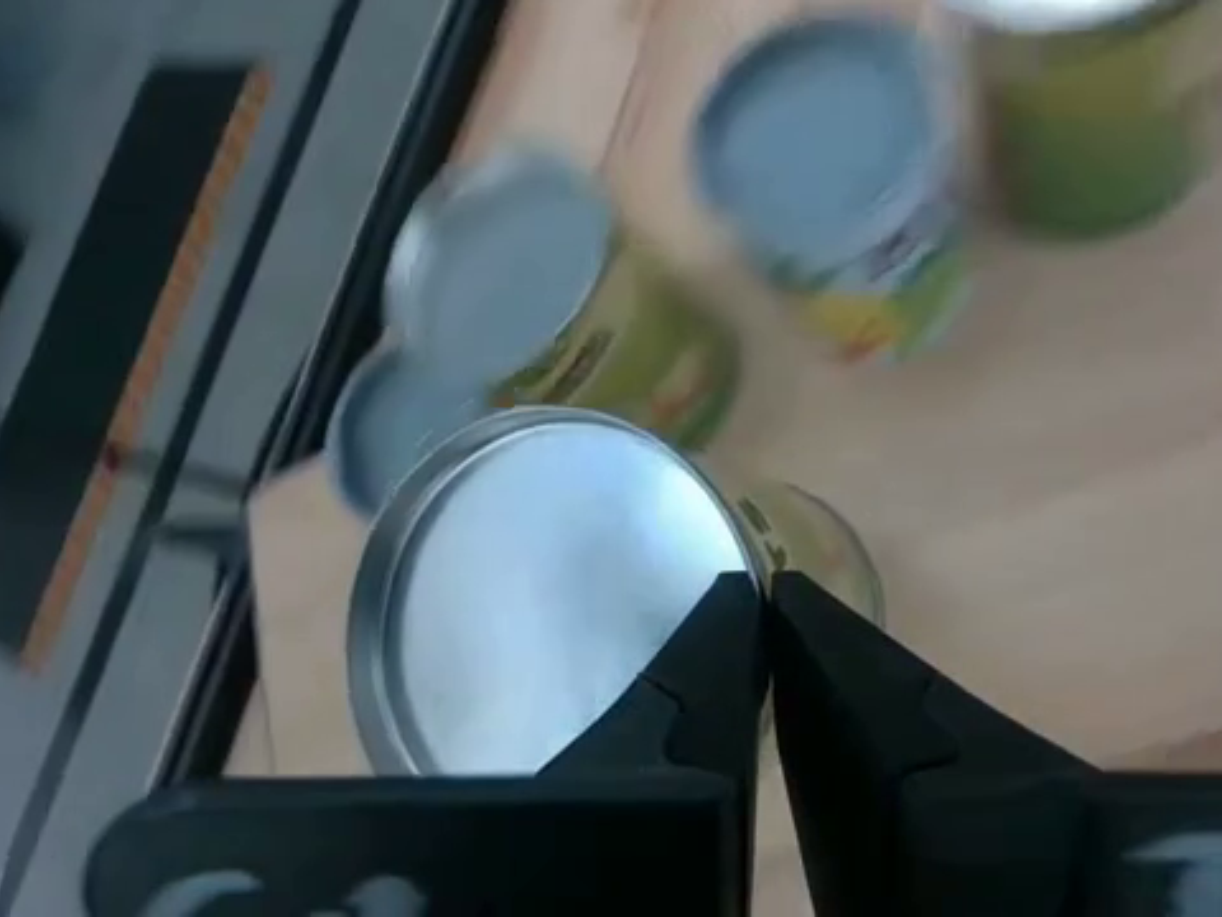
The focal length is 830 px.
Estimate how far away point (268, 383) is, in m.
1.723
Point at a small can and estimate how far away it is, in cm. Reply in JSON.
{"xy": [1098, 67], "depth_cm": 17.6}
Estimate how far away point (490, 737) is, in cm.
12.3
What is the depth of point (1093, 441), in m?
0.237
